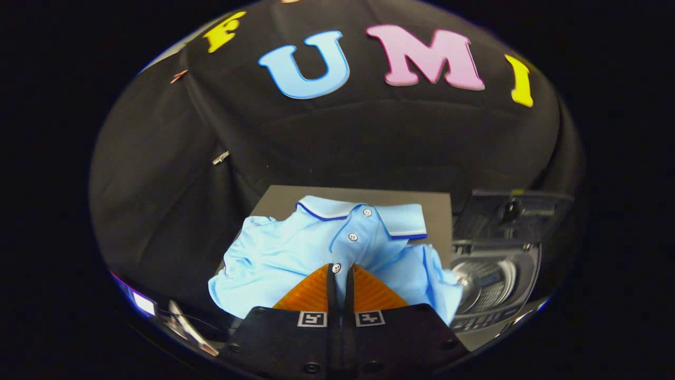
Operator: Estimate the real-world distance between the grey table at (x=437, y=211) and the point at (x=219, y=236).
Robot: 1174 millimeters
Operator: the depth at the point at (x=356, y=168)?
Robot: 826 millimeters
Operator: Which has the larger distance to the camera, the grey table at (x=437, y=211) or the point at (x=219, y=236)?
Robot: the point at (x=219, y=236)
